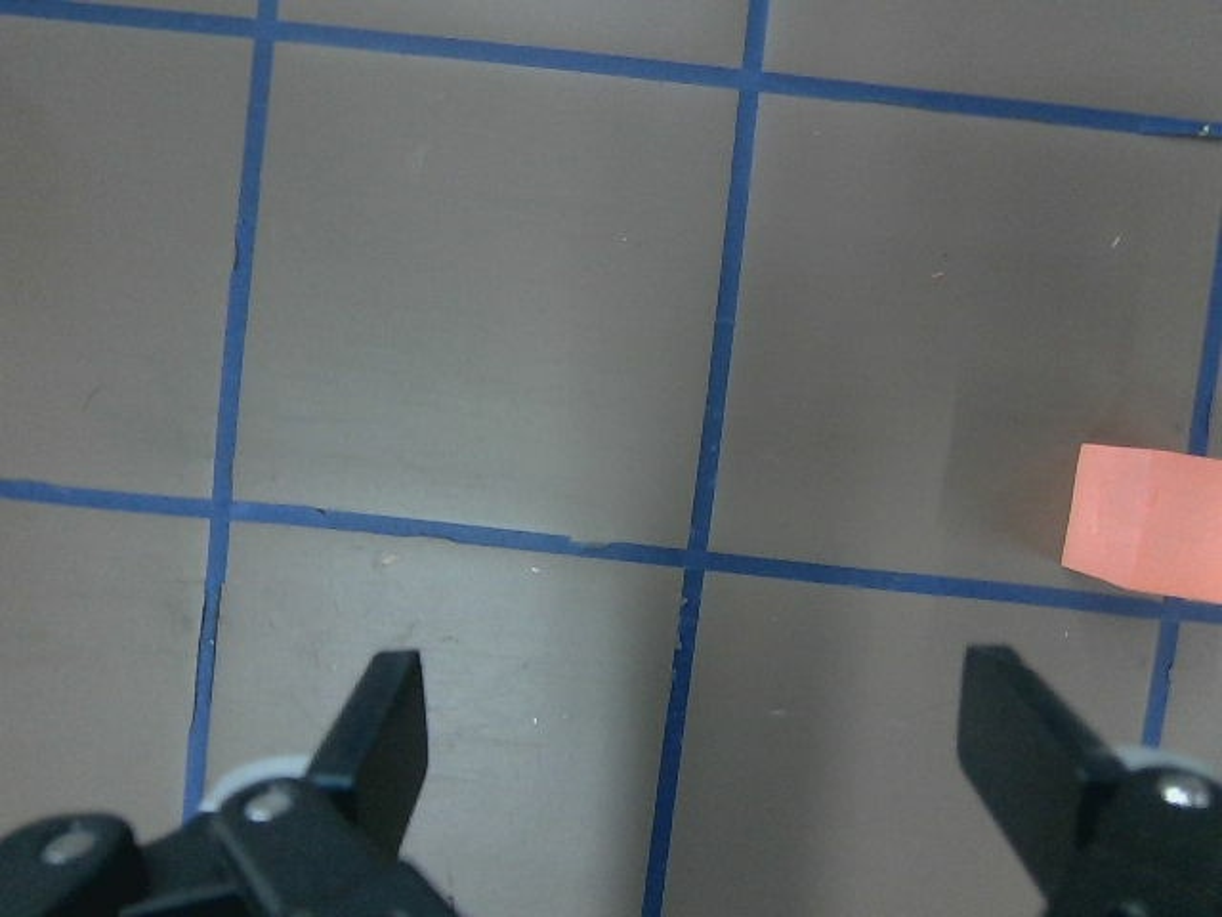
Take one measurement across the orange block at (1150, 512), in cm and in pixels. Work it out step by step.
Physical size ≈ 6.1 cm
Opposite edges: (1140, 589), (1159, 451)
Size in pixels = √((1159 - 1140)² + (589 - 451)²) = 139 px
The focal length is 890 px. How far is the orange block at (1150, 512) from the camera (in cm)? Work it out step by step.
Depth = focal length × physical size / size in pixels = 890 × 6.1 / 139 = 39.1 cm
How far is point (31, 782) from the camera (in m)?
0.458
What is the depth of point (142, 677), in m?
0.454
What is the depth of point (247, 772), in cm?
45.5
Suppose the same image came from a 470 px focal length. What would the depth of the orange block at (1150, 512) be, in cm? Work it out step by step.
Depth = focal length × physical size / size in pixels = 470 × 6.1 / 139 = 20.6 cm
